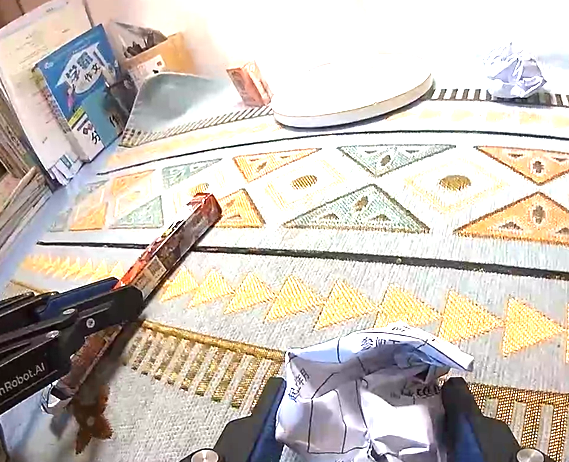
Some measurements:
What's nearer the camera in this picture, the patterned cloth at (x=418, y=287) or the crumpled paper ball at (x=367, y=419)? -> The closer one is the crumpled paper ball.
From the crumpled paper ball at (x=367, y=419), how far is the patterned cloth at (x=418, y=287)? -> 8.0 cm or so.
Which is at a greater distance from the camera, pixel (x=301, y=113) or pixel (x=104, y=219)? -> Pixel (x=104, y=219) is deeper.
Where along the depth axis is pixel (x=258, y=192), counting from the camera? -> Somewhere near 26.7 cm.
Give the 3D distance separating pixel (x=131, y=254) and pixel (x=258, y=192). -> Estimated: 11.2 cm.
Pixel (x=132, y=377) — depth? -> It's 18.1 cm away.
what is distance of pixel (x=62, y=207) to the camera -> Maybe 46.6 cm.
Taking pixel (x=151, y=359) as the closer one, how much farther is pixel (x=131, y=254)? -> That's about 9.2 cm.
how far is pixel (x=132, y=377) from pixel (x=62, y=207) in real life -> Around 38.9 cm.
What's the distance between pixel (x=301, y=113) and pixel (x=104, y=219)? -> 22.1 cm or so.
